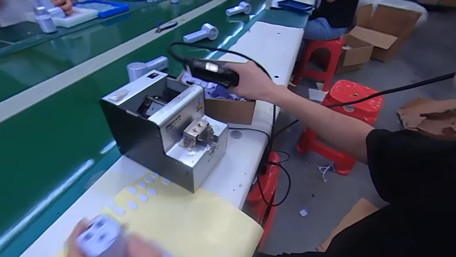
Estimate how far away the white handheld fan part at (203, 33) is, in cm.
91.2
